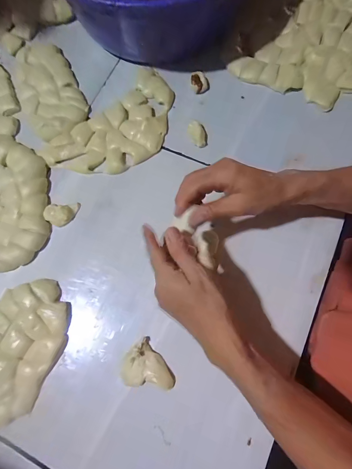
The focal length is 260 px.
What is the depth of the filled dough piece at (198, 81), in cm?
48.1
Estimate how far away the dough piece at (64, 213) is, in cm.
43.1
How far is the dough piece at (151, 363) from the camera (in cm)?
35.4
